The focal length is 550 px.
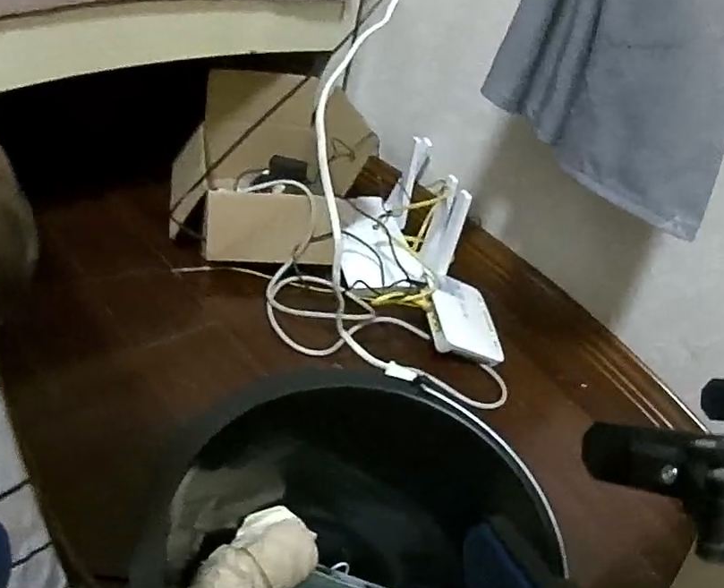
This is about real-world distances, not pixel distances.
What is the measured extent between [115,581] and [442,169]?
2.567 feet

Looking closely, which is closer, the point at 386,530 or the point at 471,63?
the point at 386,530

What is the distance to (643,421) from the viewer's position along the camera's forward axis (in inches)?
28.90

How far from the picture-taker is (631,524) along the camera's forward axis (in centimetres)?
60.9

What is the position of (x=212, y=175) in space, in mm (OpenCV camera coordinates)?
(-247, -205, 896)

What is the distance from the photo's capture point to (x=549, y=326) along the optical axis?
2.721 feet

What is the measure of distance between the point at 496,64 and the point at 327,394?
0.46 meters

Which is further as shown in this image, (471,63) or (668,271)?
(471,63)

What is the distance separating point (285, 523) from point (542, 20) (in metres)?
0.57

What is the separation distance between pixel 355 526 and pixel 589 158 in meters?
0.44

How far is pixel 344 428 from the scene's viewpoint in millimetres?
360

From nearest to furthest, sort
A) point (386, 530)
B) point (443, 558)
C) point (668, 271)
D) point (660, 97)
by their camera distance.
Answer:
point (443, 558) → point (386, 530) → point (660, 97) → point (668, 271)

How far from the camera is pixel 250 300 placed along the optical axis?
73.4 centimetres

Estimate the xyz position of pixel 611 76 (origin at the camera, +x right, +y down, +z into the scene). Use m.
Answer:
(0.272, -0.229, 0.503)

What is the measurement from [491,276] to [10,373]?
2.360ft

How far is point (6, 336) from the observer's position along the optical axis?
565 millimetres

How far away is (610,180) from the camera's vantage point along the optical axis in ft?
1.75

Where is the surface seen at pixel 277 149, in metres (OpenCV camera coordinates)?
(-0.140, -0.258, 0.941)

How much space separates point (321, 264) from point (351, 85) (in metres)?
0.40

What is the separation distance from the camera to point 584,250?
77.9cm

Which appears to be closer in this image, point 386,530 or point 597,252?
point 386,530

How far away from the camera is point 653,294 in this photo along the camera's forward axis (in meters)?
0.71

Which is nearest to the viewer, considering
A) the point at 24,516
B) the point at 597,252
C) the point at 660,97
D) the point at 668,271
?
the point at 24,516
